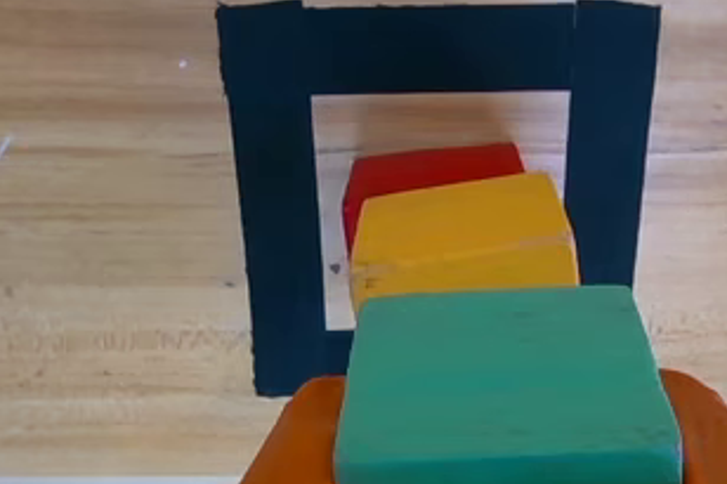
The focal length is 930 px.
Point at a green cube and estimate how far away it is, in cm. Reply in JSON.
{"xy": [508, 433], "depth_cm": 11.3}
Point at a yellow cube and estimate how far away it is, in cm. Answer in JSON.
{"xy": [499, 232], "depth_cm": 16.2}
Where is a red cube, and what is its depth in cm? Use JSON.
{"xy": [383, 173], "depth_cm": 21.9}
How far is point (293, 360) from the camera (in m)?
0.256
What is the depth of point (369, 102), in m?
0.224
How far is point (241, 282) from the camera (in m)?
0.245
